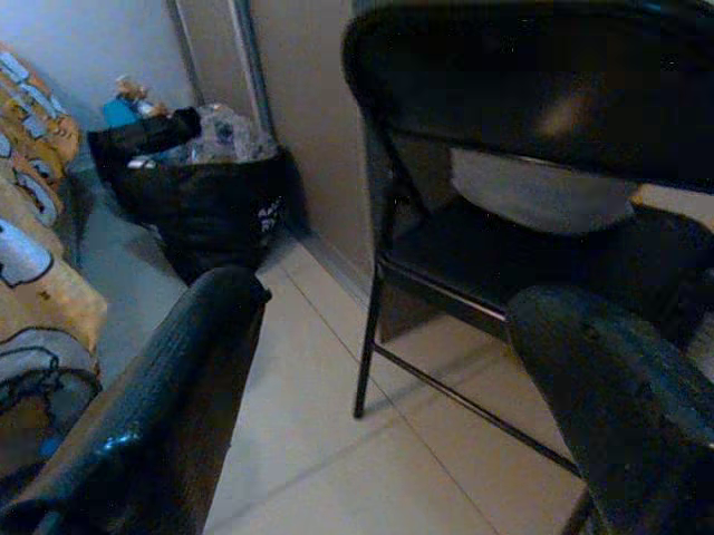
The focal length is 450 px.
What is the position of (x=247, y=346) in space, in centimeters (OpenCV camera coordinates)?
(-2.1, 1.6, 9.0)

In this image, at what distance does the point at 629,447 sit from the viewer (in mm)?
67

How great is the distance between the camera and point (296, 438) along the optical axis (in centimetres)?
88.1

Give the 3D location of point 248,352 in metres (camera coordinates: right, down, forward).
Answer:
(-0.022, 0.018, 0.091)

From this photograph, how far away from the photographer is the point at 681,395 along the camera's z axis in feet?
0.201

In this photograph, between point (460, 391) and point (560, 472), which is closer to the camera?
point (560, 472)

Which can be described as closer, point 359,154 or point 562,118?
point 562,118

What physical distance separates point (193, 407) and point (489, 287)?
0.589 metres

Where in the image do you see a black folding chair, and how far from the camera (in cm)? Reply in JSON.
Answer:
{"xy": [524, 145], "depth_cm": 49.4}

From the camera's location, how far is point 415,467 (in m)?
0.814

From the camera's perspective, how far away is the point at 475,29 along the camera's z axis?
41.0cm

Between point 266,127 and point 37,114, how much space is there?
2.379ft

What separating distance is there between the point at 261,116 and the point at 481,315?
3.333 feet

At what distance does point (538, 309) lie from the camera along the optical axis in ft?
0.299

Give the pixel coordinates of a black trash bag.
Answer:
[208,200]

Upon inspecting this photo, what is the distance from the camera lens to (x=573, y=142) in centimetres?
45.1

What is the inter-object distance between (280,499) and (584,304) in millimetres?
831

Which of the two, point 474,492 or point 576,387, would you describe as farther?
point 474,492

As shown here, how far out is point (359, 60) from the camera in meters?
0.534
